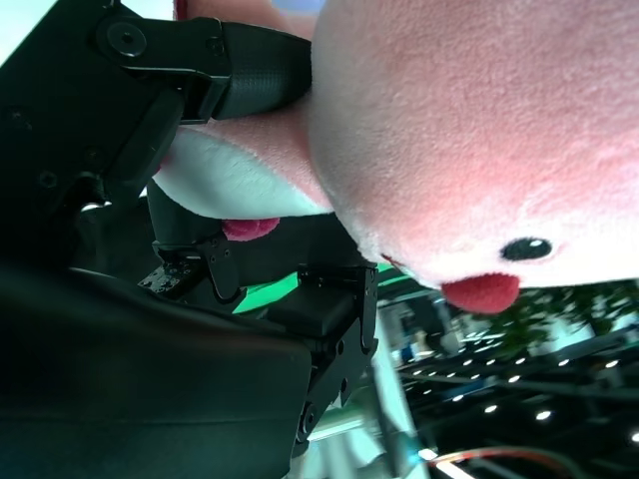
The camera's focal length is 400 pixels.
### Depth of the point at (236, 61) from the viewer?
2.8 in from the camera.

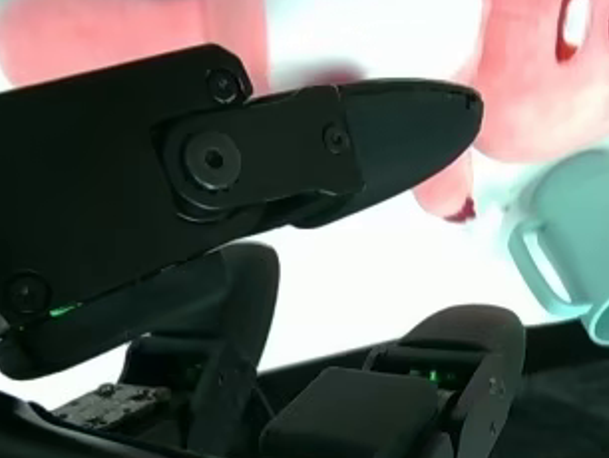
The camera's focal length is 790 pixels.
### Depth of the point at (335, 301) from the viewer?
19.7 in from the camera.

